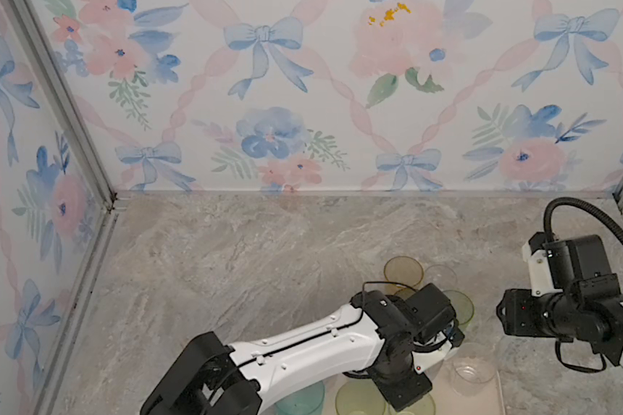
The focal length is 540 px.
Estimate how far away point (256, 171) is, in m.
1.238
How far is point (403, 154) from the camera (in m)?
1.219
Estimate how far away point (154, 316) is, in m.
1.038
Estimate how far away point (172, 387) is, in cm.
51.2
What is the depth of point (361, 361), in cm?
60.0
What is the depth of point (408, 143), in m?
1.190
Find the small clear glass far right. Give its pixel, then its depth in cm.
(472, 365), 94.7 cm
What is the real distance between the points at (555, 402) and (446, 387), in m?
0.187
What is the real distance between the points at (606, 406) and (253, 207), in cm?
80.6
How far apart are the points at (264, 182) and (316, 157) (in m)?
0.141
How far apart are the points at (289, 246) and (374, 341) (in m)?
0.583
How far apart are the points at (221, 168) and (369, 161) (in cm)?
33.8
